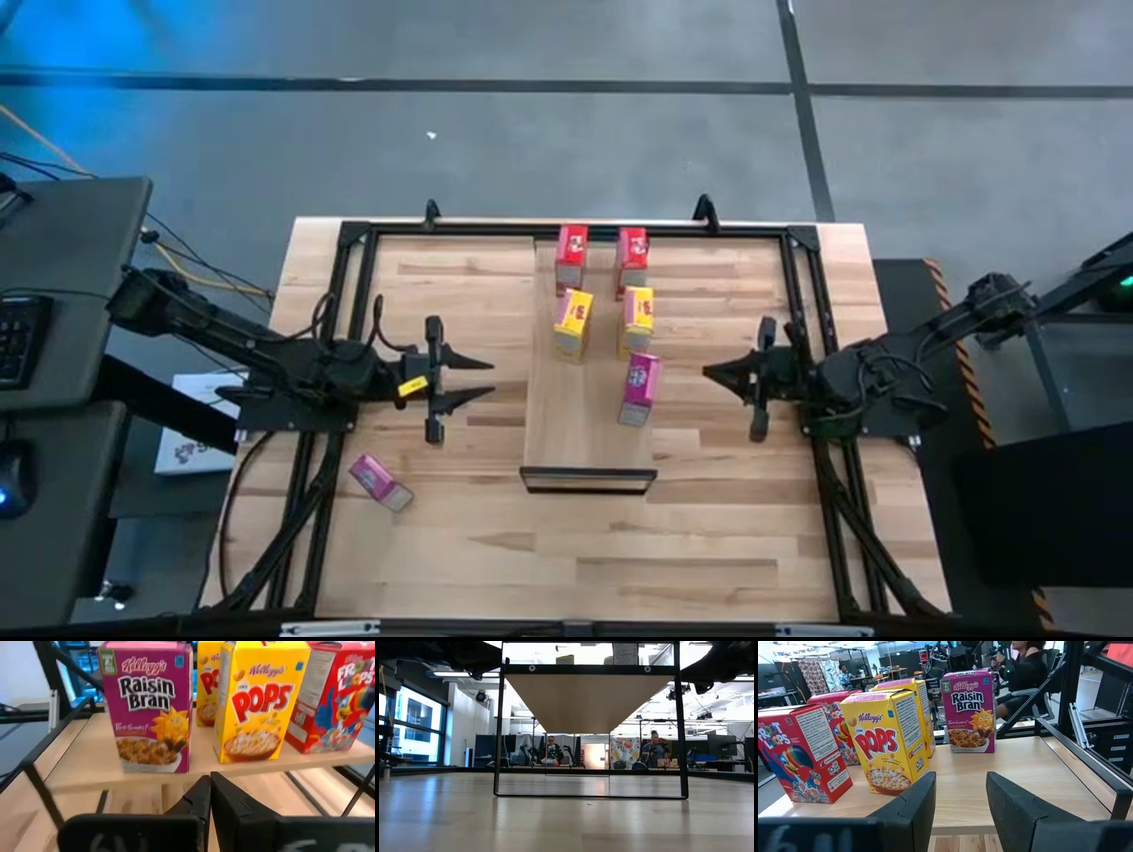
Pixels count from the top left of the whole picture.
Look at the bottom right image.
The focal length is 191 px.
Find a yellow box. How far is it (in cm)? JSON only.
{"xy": [888, 741], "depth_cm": 20.6}
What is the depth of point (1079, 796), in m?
0.195
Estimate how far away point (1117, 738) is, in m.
0.653
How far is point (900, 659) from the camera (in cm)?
445.8
